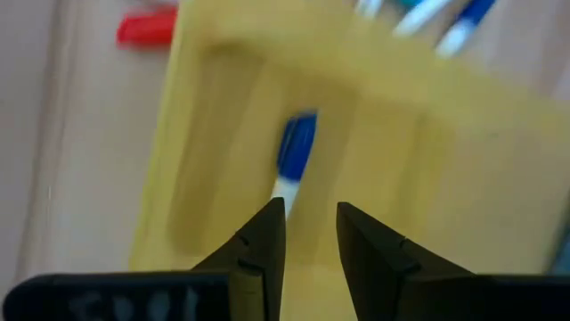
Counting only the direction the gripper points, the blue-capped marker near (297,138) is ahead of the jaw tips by 4.7 cm.
